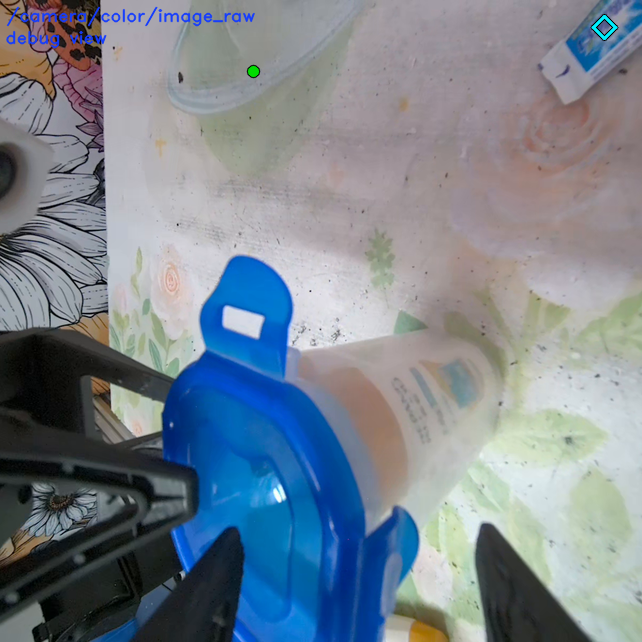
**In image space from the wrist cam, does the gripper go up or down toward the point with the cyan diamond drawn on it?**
up

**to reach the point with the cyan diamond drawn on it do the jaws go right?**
yes

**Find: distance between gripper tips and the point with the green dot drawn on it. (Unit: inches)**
12.6 in

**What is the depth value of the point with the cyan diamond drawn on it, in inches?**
5.8 in

